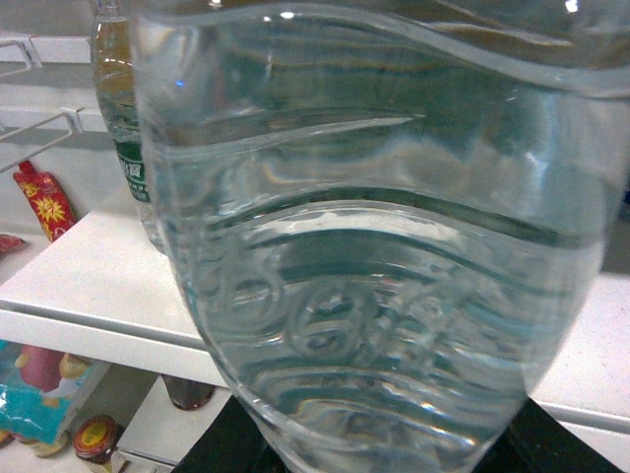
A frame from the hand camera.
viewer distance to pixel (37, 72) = 56 centimetres.
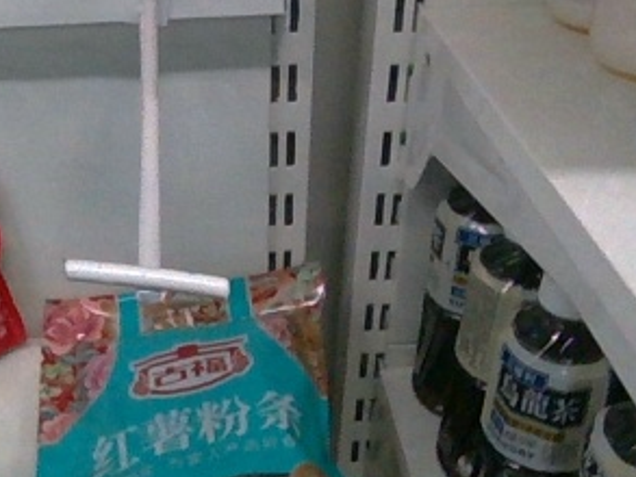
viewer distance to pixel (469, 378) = 57 centimetres.
